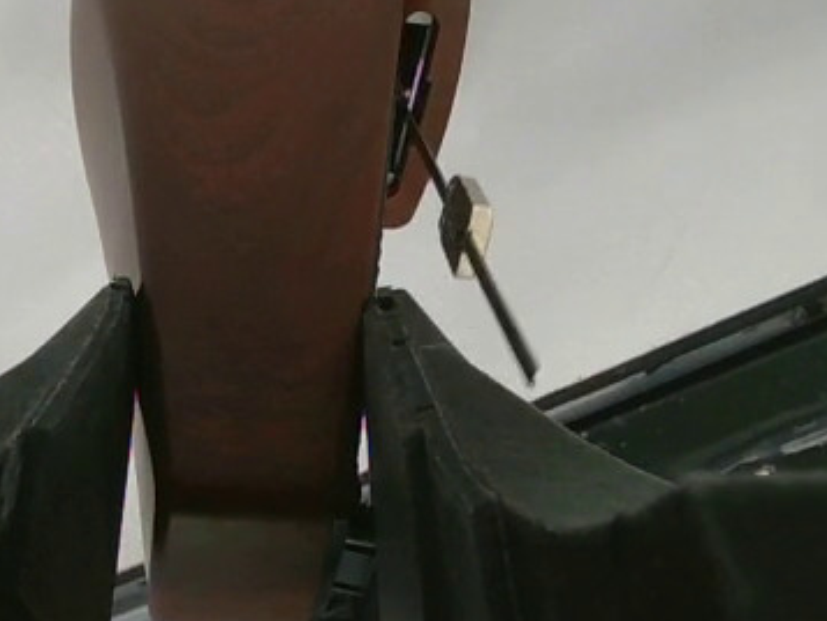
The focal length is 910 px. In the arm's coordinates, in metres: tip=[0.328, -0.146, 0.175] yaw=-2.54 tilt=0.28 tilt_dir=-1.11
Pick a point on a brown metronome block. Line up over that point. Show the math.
Brown metronome block: at (251, 135)
Where the gripper would land: (261, 304)
Error right in the picture ≈ -0.002 m
Error up in the picture ≈ 0.021 m
Picture right, in the arm's axes = (cos(yaw), sin(yaw)) = (cos(-2.54), sin(-2.54)) = (-0.824, -0.566)
Picture up, in the arm's axes = (-sin(yaw), cos(yaw)) = (0.566, -0.824)
Move = error right × picture right + error up × picture up = -0.002 × (-0.824, -0.566) + 0.021 × (0.566, -0.824) = (0.014, -0.016) m
New position = tip + move = (0.328, -0.146) + (0.014, -0.016) = (0.342, -0.162) m
Length of the move = √(0.014² + (-0.016)²) = 0.021 m
Lined up already (within 0.02 m)? 0.021 ≥ 0.02, so no
